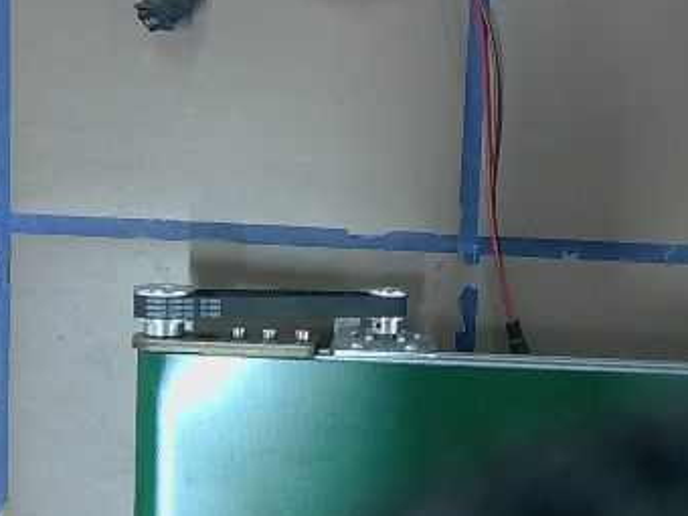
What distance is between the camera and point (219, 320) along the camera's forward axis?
434 mm

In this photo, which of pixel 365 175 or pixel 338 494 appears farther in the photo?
pixel 365 175

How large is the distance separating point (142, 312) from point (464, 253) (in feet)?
0.54

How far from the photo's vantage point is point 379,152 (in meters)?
0.48

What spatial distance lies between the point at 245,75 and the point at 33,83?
10.7 centimetres

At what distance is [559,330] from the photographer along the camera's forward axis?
0.48 m

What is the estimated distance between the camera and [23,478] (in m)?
0.51

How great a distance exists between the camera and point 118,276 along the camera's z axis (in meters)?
0.49

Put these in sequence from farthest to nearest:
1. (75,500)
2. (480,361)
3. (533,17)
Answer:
(75,500) → (533,17) → (480,361)

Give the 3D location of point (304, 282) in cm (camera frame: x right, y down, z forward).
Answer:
(-2.0, 1.3, 48.7)

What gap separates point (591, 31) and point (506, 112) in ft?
0.19

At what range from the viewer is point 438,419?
422 millimetres

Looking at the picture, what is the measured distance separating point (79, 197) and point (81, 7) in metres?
0.10

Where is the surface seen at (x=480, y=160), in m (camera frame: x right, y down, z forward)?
(0.070, -0.050, 0.477)

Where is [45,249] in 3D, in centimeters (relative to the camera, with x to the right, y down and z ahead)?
(-15.2, -0.4, 49.3)

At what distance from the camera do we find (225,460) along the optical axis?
428 mm

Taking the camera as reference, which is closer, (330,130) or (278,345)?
(278,345)

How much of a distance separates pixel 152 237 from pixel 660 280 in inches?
10.36

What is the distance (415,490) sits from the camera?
42.6 cm

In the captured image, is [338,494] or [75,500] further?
[75,500]

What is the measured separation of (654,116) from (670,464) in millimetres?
359

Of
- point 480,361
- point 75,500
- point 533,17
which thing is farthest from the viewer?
point 75,500

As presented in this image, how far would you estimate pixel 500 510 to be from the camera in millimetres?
136
